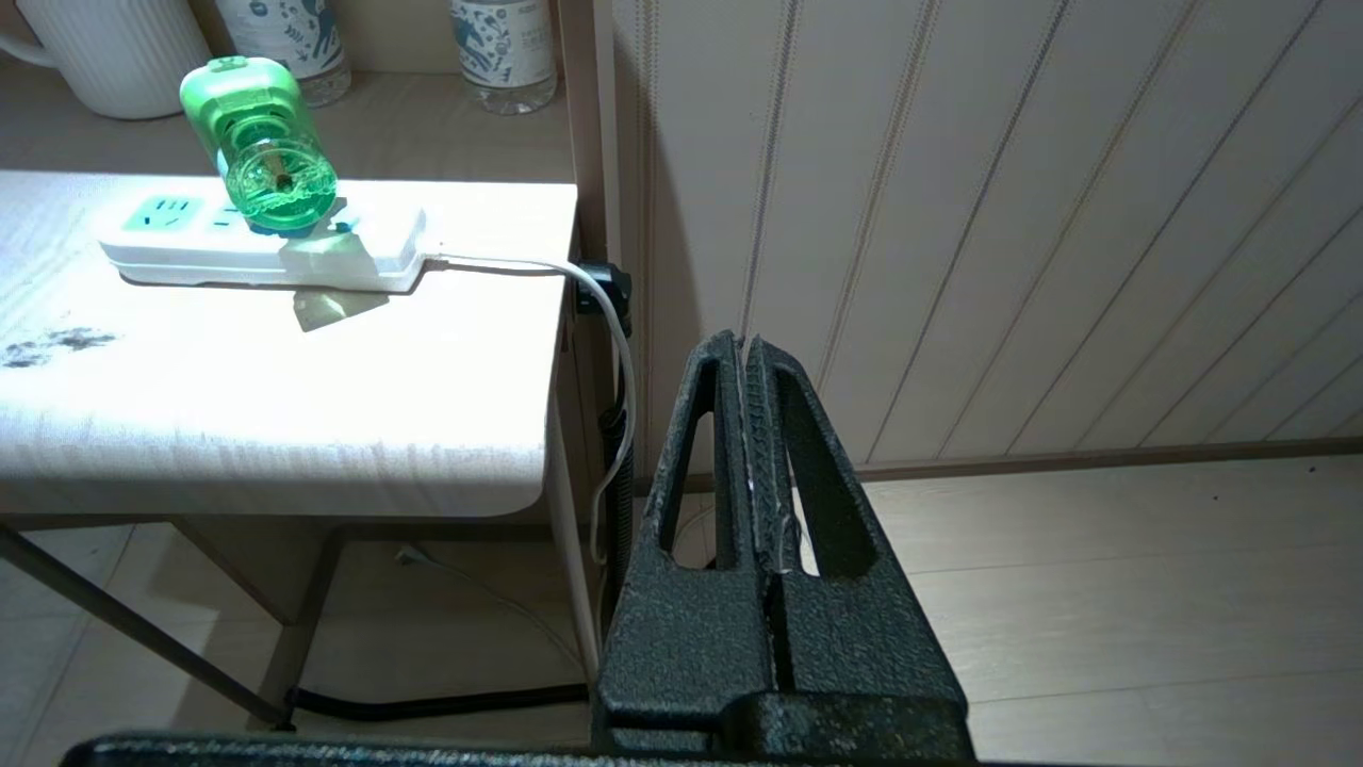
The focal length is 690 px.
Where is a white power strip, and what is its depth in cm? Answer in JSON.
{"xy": [177, 238], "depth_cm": 35.5}
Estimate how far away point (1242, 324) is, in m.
1.013
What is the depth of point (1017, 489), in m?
1.272
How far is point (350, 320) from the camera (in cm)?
34.8
